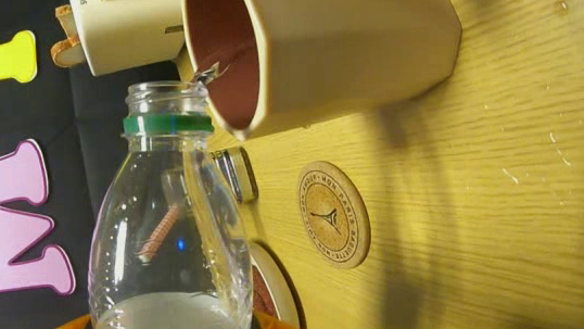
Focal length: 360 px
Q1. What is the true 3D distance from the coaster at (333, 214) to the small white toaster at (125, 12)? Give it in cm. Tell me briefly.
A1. distance from the coaster at (333, 214) to the small white toaster at (125, 12) is roughly 35.3 cm

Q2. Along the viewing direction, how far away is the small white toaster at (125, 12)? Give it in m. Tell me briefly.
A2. The small white toaster at (125, 12) has a depth from the camera of 0.363 m.

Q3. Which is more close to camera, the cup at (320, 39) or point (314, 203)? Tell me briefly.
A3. Between the cup at (320, 39) and point (314, 203), the lens is nearest to the cup at (320, 39).

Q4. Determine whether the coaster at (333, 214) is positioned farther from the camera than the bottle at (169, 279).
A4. yes

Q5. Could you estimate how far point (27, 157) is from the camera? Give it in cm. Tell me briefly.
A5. Relative to the camera, point (27, 157) sits at a depth of 57.6 cm.

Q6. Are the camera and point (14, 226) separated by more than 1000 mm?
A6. no

